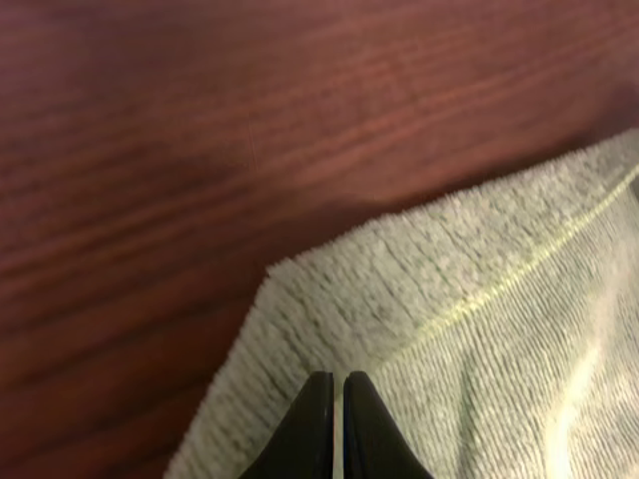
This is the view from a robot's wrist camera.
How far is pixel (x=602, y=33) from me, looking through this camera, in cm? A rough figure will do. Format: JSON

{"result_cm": 20}

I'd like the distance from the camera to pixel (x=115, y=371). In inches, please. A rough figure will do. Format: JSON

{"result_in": 4}

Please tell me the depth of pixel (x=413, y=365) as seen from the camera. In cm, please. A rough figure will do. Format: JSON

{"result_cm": 13}

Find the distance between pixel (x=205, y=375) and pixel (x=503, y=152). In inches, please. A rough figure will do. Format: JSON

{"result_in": 5}

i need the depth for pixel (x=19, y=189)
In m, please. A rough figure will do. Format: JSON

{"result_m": 0.11}

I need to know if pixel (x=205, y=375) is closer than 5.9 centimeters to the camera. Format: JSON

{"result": false}

